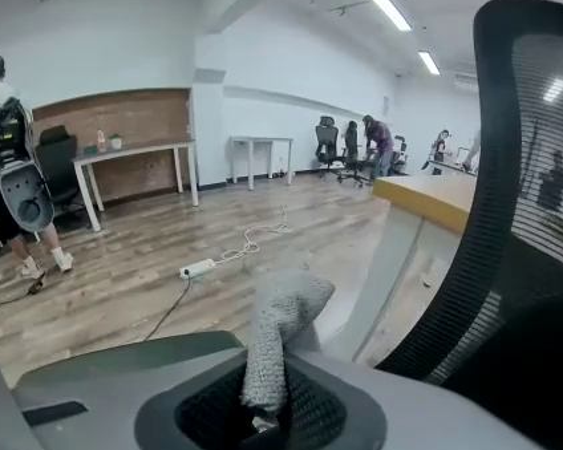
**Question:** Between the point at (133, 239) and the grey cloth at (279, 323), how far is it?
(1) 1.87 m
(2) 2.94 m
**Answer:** 1

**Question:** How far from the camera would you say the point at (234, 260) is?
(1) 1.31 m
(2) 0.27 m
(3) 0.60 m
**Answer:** 1

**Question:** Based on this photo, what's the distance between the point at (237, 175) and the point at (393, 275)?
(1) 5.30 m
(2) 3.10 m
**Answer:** 2

